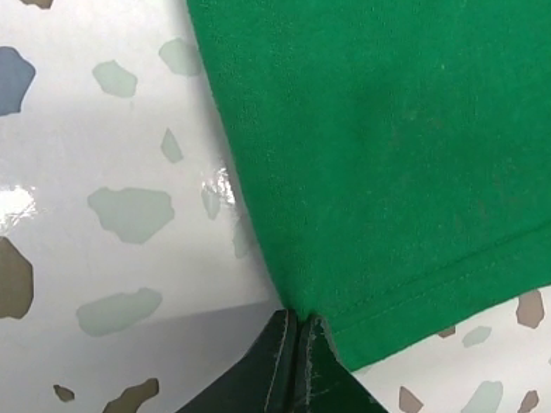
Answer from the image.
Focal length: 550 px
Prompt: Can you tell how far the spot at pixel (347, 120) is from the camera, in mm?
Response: about 144 millimeters

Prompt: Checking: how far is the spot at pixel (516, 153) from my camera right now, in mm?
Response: about 160 millimeters

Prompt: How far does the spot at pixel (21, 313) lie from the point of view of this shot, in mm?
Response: about 138 millimeters

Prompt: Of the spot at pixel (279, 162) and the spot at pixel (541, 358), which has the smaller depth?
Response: the spot at pixel (279, 162)

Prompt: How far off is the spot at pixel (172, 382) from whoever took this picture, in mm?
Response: about 153 millimeters

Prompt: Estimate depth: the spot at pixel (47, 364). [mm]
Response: about 143 millimeters

